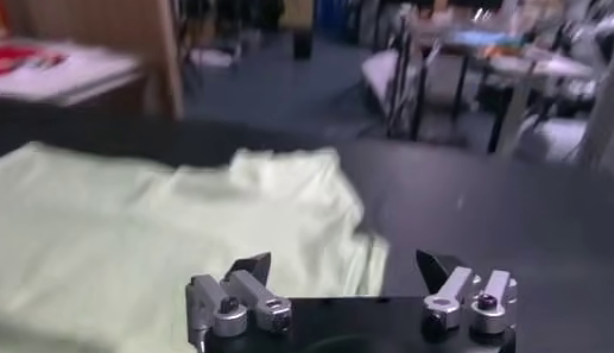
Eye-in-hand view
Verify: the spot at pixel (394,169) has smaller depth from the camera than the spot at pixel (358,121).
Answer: Yes.
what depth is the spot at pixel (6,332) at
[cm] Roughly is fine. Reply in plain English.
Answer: The spot at pixel (6,332) sits about 33 centimetres away.
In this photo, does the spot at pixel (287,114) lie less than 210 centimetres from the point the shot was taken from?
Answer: No.
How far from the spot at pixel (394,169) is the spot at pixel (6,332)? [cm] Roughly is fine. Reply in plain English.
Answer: It's about 50 centimetres.
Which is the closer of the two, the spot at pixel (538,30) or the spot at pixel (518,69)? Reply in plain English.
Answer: The spot at pixel (518,69) sits closer.
